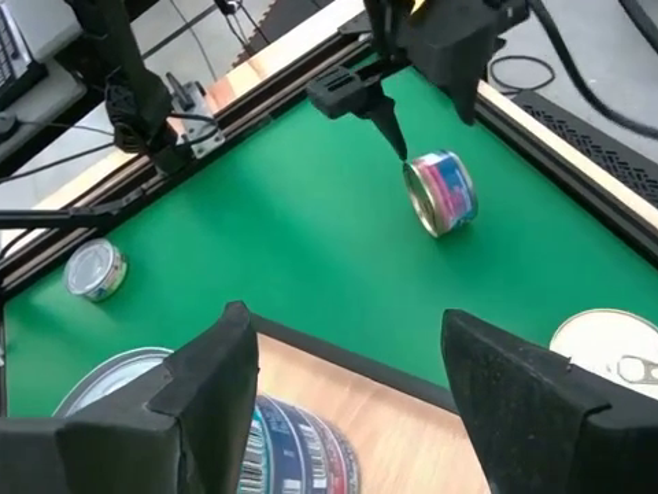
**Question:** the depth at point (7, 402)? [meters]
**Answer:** The camera is 0.579m from point (7, 402).

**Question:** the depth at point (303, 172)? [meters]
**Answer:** The camera is 0.604m from point (303, 172).

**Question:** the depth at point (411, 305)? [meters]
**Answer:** The camera is 0.464m from point (411, 305).

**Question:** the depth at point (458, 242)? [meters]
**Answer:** The camera is 0.482m from point (458, 242).

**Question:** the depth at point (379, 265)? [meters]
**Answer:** The camera is 0.499m from point (379, 265).

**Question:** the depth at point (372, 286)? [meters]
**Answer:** The camera is 0.490m from point (372, 286).

